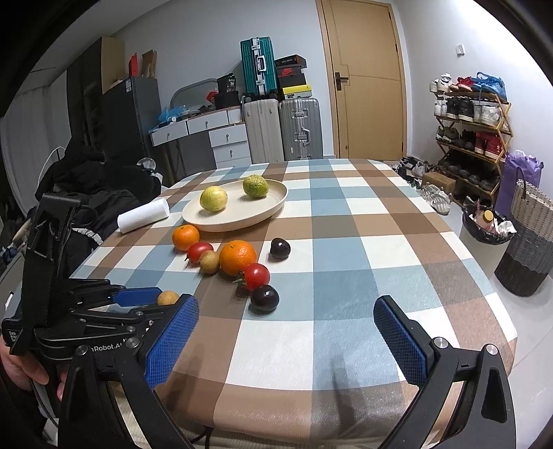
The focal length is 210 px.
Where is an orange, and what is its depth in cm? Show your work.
Location: (237, 255)
Edge pixels: (221, 267), (251, 245)
Span in the image = sqrt((251 - 221)**2 + (267 - 245)**2) = 37 px
Real span ~ 4.1 cm
Depth = focal length * real span / span in the image = 210 * 4.1 / 37 = 23.3 cm
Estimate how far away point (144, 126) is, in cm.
156.9
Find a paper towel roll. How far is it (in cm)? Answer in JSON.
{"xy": [154, 211], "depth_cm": 38.4}
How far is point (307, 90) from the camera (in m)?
1.56
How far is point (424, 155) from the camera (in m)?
1.87
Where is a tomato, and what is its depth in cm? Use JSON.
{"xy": [198, 248], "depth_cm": 25.2}
